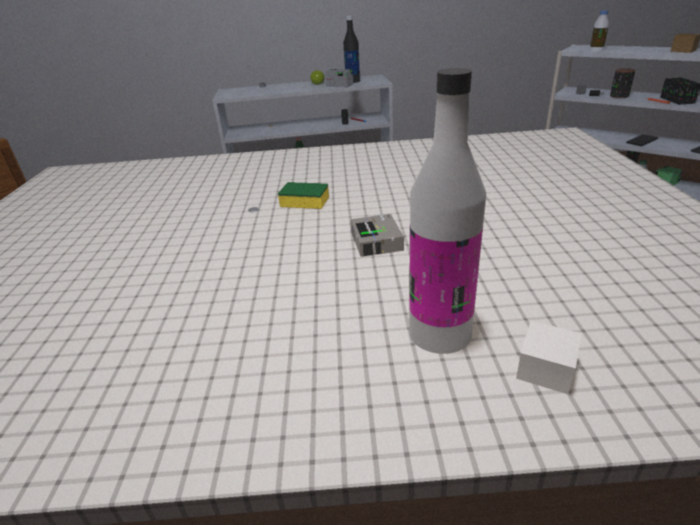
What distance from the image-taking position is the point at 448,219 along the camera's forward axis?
1.448ft

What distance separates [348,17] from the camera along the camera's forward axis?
7.247ft

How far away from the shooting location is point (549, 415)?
0.454 m

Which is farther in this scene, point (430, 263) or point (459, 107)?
point (430, 263)

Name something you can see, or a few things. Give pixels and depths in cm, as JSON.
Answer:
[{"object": "bottle", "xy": [446, 226], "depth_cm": 44.6}, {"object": "block", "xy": [549, 357], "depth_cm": 46.8}, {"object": "sponge", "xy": [304, 195], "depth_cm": 87.4}, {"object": "box", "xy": [376, 234], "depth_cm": 72.9}]

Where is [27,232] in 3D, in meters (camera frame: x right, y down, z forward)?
(-0.614, -0.057, 0.877)

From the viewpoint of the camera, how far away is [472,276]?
0.487 m

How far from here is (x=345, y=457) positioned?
42.8cm

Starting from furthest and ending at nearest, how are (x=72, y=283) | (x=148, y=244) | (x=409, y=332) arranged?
1. (x=148, y=244)
2. (x=72, y=283)
3. (x=409, y=332)

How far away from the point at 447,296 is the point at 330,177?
594 mm

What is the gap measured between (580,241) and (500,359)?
0.313m

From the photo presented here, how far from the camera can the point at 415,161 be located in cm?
107.0

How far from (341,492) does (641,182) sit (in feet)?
2.742

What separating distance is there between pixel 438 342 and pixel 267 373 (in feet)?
0.652

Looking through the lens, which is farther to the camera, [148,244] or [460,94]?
[148,244]

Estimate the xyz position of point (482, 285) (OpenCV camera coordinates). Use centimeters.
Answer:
(18.5, 3.2, 64.2)

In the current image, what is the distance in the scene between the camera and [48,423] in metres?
0.484

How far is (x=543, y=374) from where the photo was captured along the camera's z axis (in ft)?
1.561
